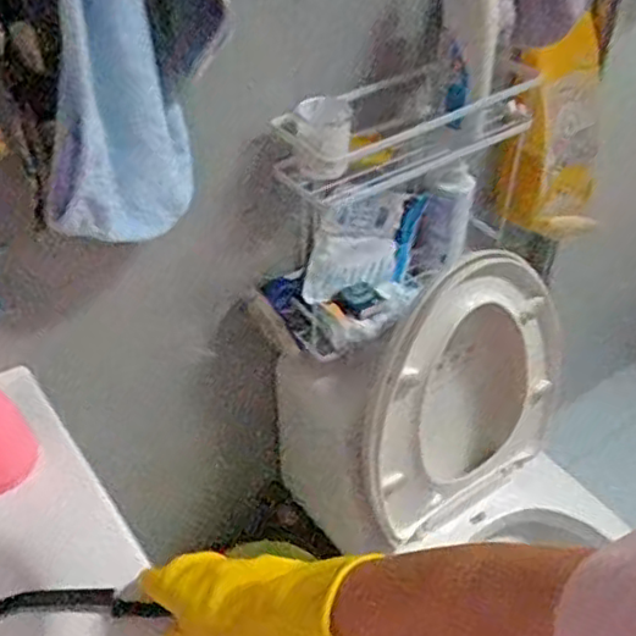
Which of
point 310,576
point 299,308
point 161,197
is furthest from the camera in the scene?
point 299,308

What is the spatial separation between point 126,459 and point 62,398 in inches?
5.97

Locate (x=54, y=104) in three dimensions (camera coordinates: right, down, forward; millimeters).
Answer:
(-237, -192, 681)

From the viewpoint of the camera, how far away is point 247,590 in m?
0.547

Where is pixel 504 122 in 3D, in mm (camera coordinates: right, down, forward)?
(238, -250, 1017)

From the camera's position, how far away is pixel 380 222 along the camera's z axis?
1.116 m

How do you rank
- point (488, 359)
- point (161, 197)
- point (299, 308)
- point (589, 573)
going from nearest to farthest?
point (589, 573) < point (161, 197) < point (299, 308) < point (488, 359)

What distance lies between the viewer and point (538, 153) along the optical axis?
1128 mm

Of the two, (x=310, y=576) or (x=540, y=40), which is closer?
(x=310, y=576)

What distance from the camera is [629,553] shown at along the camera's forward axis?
333 millimetres

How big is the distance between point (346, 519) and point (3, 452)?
66.1cm

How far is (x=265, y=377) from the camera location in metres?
1.149

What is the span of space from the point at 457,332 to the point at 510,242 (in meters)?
0.245

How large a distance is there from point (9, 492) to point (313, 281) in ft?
1.596

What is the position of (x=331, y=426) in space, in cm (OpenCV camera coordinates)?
(1.9, 16.1, 112.5)

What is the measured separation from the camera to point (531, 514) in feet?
4.081

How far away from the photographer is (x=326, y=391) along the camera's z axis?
109.4 cm

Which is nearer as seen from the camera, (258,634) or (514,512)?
(258,634)

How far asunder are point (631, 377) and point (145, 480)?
4.107 feet

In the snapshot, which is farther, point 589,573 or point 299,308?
point 299,308

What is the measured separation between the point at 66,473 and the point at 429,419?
0.632 m

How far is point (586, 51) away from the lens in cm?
119.1

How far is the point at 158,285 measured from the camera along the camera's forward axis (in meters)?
1.054
